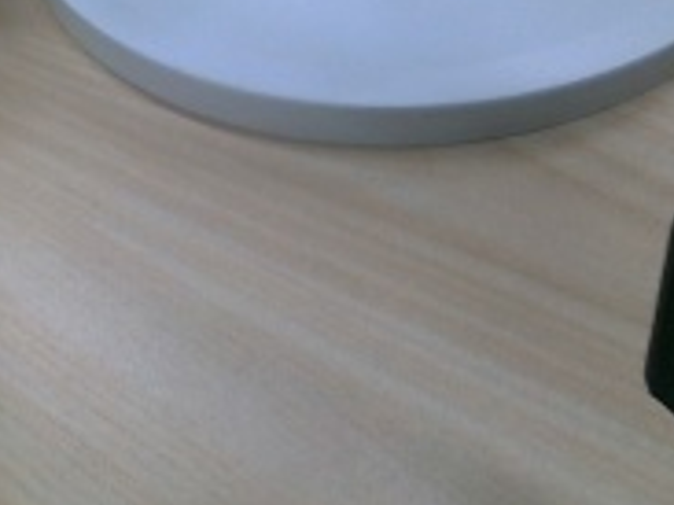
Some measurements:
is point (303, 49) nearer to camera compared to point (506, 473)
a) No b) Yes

a

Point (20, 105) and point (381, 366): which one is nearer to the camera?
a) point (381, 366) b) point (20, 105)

a

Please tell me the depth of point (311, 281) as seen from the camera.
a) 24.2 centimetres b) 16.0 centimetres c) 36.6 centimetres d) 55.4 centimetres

b

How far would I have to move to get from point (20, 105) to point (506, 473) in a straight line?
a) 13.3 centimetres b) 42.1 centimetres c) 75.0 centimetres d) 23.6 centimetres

a

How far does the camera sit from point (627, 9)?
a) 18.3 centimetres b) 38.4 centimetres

a

